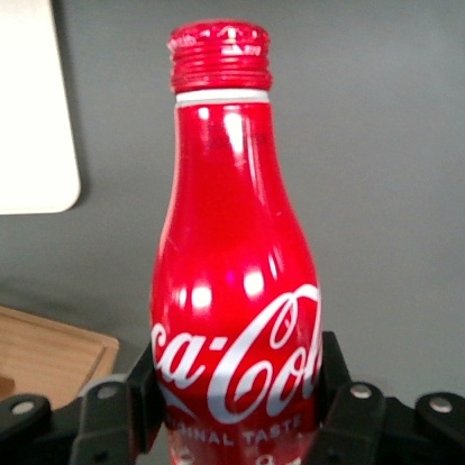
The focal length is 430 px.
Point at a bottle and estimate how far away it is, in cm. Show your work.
Pixel: (235, 303)
Opposite edges: (158, 246), (307, 246)
Size in the image = 307 - 158 = 149 px
True size ≈ 4.2 cm
Distance = focal length × true size / size in the image = 430 × 4.2 / 149 = 12.1 cm
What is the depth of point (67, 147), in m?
0.481
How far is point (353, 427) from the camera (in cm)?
9.0
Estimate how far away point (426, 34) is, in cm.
46.8
